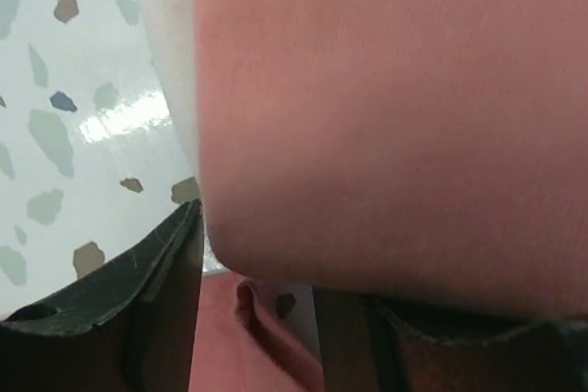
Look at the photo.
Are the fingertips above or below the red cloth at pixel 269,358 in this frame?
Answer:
above
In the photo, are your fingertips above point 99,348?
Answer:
yes
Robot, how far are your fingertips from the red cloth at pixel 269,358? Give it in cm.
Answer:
4 centimetres
